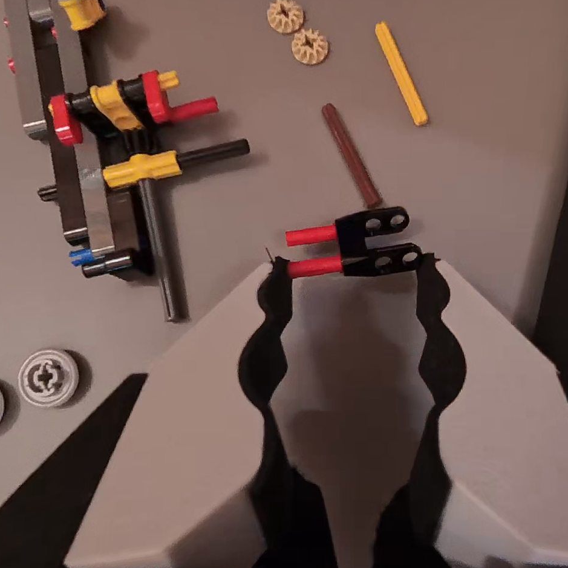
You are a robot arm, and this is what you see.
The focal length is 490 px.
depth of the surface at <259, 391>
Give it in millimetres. 98 mm
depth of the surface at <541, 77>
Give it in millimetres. 166 mm
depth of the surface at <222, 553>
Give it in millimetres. 65 mm
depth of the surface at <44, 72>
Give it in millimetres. 186 mm
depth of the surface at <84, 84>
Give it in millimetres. 180 mm
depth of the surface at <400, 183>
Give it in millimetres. 166 mm
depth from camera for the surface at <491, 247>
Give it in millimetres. 156 mm
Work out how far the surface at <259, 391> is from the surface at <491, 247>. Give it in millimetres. 100 mm
